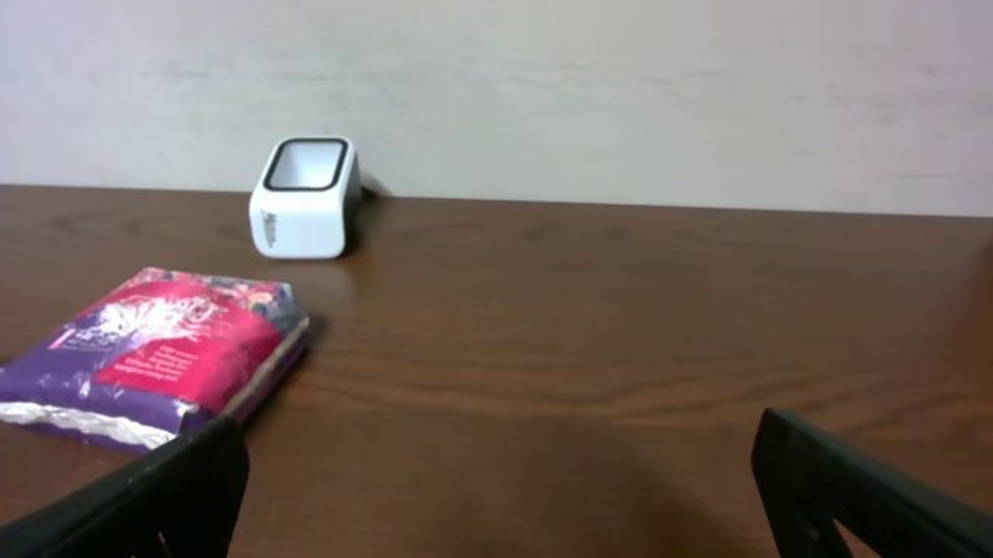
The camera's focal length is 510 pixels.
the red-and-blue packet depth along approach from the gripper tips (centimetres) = 15.9
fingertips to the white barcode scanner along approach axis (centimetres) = 38.3
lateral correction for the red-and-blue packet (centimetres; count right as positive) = -17.5
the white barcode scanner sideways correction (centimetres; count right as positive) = -17.3
